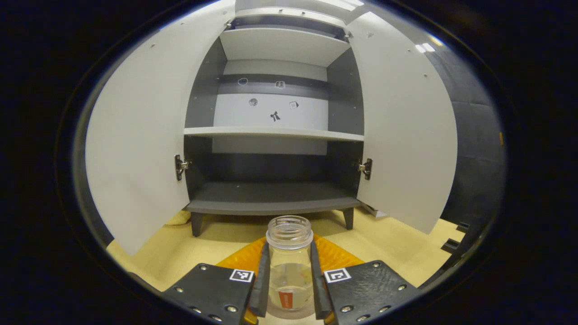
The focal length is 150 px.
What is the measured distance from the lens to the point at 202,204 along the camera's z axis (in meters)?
0.321

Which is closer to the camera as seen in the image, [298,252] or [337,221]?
[298,252]

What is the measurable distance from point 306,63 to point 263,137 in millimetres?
492

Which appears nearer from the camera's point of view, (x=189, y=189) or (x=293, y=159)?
(x=189, y=189)

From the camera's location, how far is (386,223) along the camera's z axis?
0.442 meters

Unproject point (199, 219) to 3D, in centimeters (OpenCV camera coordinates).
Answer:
(-26.1, 18.3, 33.8)

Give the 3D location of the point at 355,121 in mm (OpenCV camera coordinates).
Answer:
(219, -161, 421)

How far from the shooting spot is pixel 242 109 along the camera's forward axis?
0.549 m

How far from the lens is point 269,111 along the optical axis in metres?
0.573

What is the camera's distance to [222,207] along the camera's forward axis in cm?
32.5

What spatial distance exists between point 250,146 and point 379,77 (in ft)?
1.714

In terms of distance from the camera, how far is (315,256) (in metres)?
0.093

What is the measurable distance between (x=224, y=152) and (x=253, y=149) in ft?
0.389

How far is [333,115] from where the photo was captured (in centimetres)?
56.7

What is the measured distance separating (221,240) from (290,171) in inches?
15.92

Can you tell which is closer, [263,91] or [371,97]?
[371,97]

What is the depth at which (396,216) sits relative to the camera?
0.238m
